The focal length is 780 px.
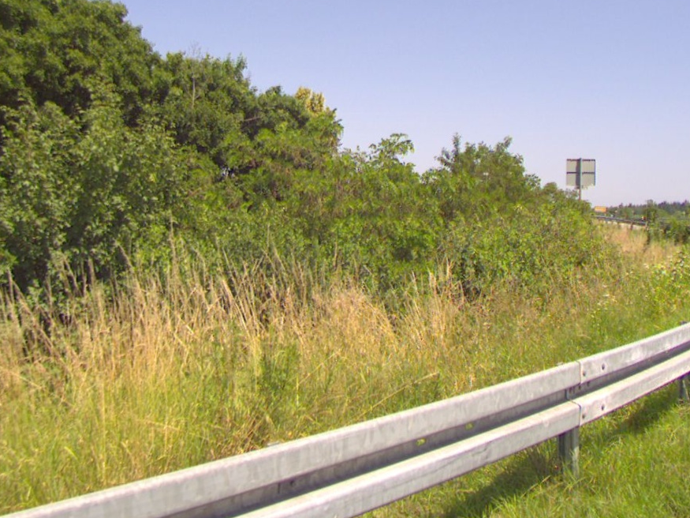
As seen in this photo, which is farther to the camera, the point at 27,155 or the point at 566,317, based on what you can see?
the point at 566,317

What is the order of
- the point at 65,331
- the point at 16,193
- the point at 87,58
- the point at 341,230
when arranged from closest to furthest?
the point at 16,193 → the point at 65,331 → the point at 341,230 → the point at 87,58

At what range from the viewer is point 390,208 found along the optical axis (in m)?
11.8

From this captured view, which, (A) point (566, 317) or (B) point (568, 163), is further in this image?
(B) point (568, 163)

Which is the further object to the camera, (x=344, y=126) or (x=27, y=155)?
(x=344, y=126)

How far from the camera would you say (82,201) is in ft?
24.2

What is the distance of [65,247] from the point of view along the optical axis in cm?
751

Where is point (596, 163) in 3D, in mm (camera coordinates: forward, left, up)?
(52029, -16207, 6024)

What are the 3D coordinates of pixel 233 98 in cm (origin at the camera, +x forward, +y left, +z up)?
(4111, 601, 828)

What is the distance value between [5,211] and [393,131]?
5761mm

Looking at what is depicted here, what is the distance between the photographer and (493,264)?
10924 mm

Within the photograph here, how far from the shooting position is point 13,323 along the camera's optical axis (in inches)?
291

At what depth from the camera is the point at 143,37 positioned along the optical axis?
3767 cm

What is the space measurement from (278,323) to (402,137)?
174 inches

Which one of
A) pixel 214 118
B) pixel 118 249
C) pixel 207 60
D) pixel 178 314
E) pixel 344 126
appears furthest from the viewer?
pixel 207 60

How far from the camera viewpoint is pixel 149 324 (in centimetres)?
731

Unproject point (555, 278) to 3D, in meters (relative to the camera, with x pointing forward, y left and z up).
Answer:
(12.10, -3.14, -0.27)

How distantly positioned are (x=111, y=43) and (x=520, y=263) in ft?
83.1

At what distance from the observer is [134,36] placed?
3477cm

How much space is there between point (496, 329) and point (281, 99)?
34.9m

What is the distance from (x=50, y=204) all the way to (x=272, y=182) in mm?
3914

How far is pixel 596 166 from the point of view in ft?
171

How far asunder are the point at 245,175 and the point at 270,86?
31839 millimetres
